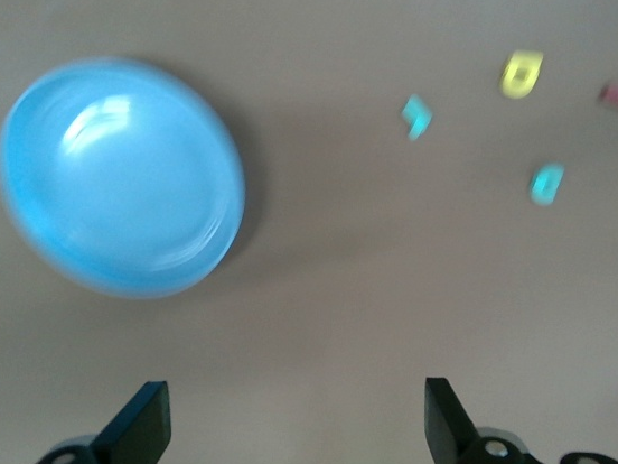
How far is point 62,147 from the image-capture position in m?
0.37

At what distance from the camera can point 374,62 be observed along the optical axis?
1.101ft

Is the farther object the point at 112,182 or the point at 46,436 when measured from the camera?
the point at 46,436

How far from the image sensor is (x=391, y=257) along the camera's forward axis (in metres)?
0.41

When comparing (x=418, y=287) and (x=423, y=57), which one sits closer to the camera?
(x=423, y=57)

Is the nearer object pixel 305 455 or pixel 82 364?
pixel 82 364

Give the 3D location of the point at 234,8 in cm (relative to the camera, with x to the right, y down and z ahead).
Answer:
(-5.6, -16.9, 32.6)

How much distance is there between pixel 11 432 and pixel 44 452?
0.148 ft

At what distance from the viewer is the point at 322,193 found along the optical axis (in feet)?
1.26

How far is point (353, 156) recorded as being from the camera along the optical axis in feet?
1.21

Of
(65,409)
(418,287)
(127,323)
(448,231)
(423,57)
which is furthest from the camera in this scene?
(65,409)

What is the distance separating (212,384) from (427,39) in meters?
0.40

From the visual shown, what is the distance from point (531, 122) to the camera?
34.7cm

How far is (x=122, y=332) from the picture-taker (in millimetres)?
461

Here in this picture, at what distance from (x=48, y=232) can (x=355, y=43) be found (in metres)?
0.31

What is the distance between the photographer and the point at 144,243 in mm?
407

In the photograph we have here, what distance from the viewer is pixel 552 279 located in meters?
0.41

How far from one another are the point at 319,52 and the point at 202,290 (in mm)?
248

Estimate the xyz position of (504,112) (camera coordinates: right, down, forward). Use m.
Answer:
(0.159, -0.097, 0.345)

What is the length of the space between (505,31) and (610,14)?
77 mm

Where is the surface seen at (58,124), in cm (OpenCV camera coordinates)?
(-20.6, -8.8, 36.3)

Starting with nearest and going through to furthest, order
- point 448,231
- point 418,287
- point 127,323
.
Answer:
point 448,231 → point 418,287 → point 127,323

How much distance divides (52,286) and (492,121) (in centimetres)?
44.2
